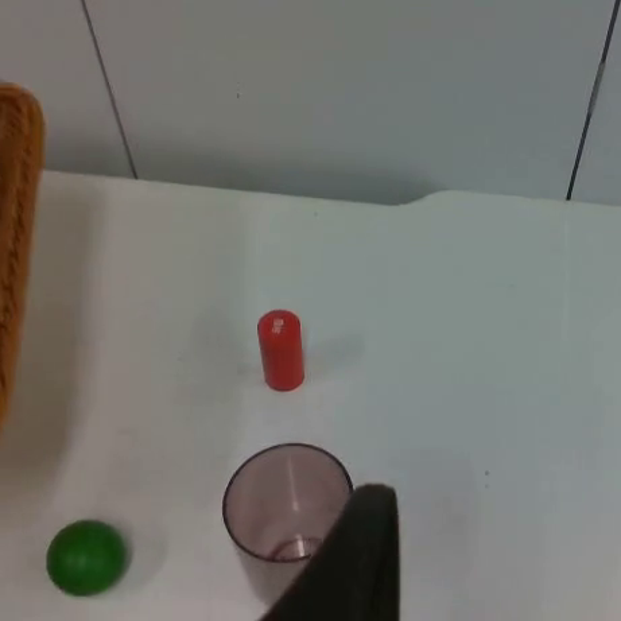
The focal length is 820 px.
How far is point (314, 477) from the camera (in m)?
0.471
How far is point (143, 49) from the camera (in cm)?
66.5
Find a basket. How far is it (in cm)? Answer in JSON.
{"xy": [22, 125], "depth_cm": 52.1}
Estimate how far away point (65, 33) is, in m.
0.659
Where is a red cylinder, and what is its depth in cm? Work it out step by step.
Location: (279, 332)
Opposite edges: (261, 351), (300, 348)
Size in the image = √((300 − 261)² + (351 − 348)²) = 39 px
Physical size ≈ 2.6 cm
Distance = focal length × physical size / size in the image = 820 × 2.6 / 39 = 54.7 cm
